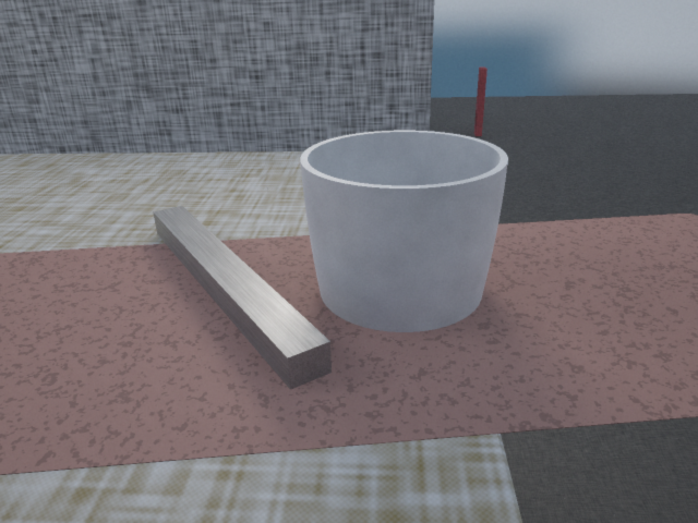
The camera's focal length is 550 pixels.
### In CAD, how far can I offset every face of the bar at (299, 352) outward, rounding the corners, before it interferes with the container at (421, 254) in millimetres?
29 millimetres

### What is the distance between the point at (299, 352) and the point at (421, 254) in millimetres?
82 millimetres

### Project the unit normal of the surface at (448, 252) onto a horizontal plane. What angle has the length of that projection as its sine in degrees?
86 deg

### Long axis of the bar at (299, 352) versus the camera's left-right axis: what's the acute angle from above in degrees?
57 deg

